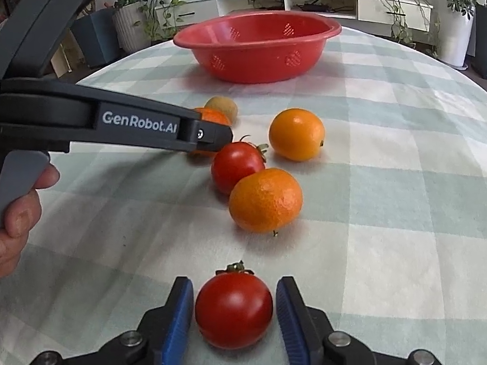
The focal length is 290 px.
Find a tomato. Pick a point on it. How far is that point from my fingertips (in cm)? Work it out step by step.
Where the fingertips would meet: at (235, 291), depth: about 12.9 cm
Tomato: at (233, 304), depth: about 10.5 cm
Ahead = object depth - fingertip depth = 10.5 - 12.9 = -2.4 cm
Right of the fingertips: about -0.1 cm
Down from the fingertips: about -0.2 cm
Total distance = sqrt(ahead^2 + right^2 + down^2) = sqrt((-2.4)^2 + (-0.1)^2 + (-0.2)^2) = 2.4 cm
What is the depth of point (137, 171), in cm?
21.3
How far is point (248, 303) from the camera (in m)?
0.10
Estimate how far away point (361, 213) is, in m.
0.16
